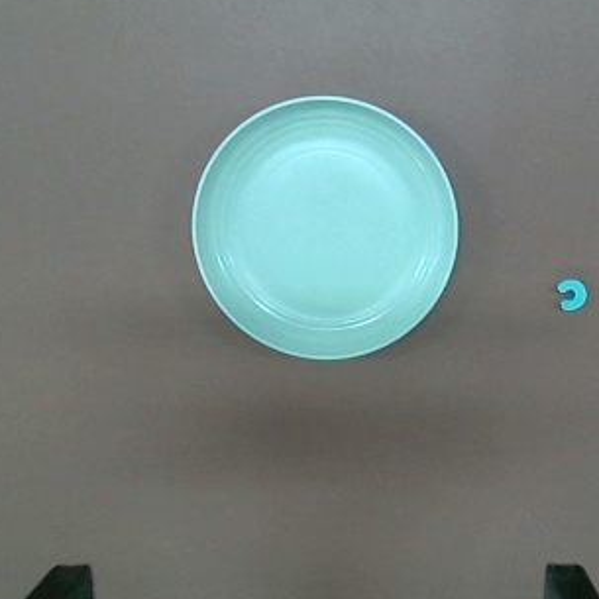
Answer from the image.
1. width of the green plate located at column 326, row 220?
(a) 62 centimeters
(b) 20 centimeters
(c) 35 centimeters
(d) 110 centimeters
(b)
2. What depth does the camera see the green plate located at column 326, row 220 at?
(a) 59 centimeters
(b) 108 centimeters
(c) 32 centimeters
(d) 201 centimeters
(a)
